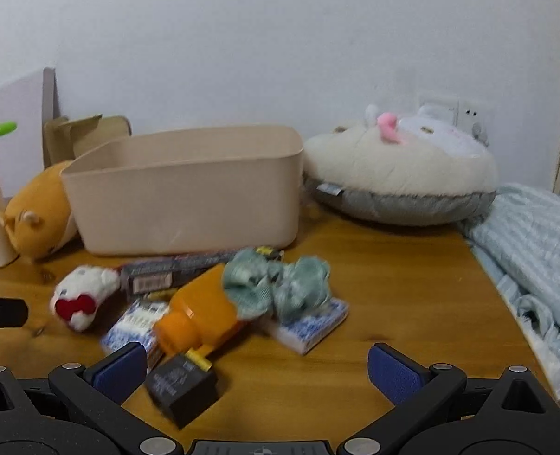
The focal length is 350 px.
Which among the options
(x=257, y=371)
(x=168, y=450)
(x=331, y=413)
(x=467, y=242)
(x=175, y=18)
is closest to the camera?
(x=168, y=450)

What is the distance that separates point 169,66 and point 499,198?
66.9 centimetres

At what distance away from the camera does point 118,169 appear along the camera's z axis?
0.331 metres

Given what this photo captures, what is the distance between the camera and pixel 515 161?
0.639 m

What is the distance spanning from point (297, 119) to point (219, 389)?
0.545 meters

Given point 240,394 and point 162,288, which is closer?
point 240,394

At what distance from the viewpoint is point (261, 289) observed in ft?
0.815

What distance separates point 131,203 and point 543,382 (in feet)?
1.442

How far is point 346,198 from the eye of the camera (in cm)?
43.7

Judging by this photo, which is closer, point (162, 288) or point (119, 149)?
point (162, 288)

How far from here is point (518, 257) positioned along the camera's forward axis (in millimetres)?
394

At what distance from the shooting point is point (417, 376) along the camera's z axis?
0.303ft

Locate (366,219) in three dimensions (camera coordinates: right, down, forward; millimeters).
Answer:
(115, -12, 452)

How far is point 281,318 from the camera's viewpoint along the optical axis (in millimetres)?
257

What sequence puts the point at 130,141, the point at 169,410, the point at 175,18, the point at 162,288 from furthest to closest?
the point at 175,18 > the point at 130,141 > the point at 162,288 > the point at 169,410

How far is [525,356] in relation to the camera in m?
0.238

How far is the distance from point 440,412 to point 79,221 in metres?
0.417

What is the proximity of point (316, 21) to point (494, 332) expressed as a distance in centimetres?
58.2

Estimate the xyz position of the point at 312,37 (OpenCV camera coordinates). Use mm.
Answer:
(64, -361, 583)

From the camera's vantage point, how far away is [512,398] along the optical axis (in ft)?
0.232

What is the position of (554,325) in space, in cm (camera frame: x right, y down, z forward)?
(35.9, 11.3, 33.1)

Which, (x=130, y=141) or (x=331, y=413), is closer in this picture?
(x=331, y=413)

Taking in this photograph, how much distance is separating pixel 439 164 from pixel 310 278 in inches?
9.08
